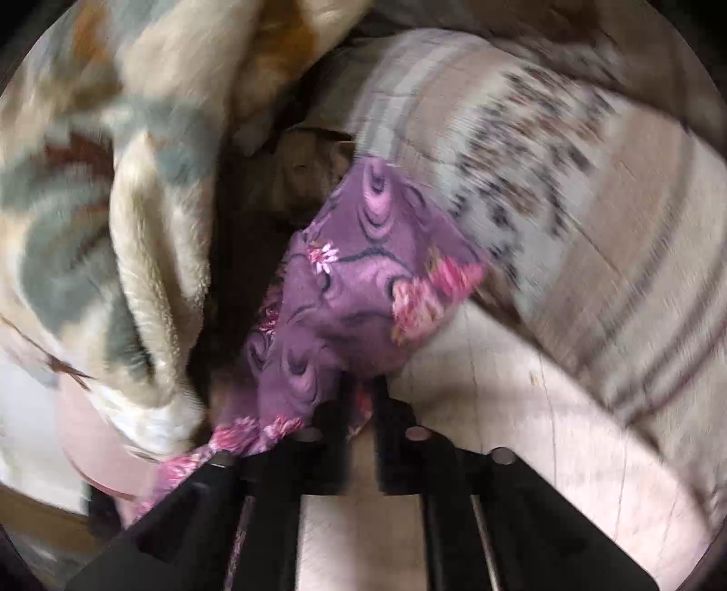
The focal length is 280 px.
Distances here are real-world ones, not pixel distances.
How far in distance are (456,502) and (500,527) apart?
1.3cm

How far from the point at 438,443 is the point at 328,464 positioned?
0.03 m

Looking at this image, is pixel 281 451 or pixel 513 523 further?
pixel 281 451

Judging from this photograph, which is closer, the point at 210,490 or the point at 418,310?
the point at 210,490

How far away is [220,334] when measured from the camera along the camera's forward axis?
0.17m

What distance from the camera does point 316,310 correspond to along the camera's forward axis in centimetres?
10.4

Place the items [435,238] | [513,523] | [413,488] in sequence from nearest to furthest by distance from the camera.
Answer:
[513,523] → [413,488] → [435,238]

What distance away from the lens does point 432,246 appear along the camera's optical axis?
0.308 ft

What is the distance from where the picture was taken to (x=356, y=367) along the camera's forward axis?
0.11m

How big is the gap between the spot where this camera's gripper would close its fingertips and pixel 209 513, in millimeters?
93

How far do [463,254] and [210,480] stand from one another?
0.344 feet

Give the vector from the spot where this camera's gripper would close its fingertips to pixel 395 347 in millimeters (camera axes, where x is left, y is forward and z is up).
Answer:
(-12, -24, 21)

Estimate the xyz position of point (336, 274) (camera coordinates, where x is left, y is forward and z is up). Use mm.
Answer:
(9, 102, 11)

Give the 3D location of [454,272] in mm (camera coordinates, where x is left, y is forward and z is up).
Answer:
(-32, 92, 11)

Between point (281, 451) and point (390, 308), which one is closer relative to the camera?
point (281, 451)

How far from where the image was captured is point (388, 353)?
0.11 metres

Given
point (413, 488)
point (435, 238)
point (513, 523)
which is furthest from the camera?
point (435, 238)

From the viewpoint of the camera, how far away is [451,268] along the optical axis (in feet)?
0.30

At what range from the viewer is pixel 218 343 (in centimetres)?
17.1

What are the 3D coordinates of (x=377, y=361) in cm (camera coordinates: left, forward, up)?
(-0.6, 10.8, -2.2)

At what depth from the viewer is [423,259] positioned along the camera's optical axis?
0.10 metres

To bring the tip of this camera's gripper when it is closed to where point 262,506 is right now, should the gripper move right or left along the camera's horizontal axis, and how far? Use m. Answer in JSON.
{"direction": "left", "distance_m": 0.023}

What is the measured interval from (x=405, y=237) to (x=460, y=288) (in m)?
0.03

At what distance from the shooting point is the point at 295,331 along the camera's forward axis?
107mm
